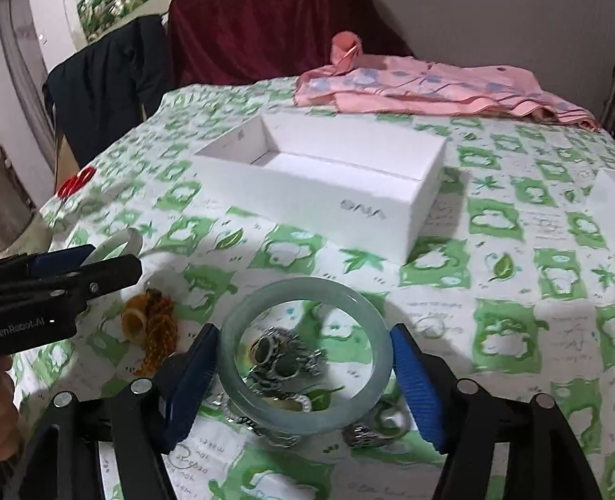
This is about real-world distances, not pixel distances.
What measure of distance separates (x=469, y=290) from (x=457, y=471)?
123mm

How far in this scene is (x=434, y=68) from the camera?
0.527m

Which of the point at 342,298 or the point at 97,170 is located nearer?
the point at 342,298

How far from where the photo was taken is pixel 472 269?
156mm

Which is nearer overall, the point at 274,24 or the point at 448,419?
the point at 448,419

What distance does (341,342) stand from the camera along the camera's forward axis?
0.462 ft

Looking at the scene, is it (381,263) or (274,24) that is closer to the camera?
(381,263)

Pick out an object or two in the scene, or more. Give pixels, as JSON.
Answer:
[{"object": "pale green jade bangle", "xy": [372, 324]}, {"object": "open white box", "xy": [329, 182]}]

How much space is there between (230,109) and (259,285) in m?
0.391

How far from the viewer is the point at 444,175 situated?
228 mm

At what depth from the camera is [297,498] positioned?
8.8 centimetres

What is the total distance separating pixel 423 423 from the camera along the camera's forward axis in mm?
69

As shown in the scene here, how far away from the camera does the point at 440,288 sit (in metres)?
0.152

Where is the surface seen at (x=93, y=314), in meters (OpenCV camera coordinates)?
(-0.164, 0.048, 0.175)

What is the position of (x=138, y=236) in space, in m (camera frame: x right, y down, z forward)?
(-0.112, -0.010, 0.169)

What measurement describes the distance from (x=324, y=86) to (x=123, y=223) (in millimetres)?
363

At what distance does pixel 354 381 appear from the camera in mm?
125

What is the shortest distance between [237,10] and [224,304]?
628 mm
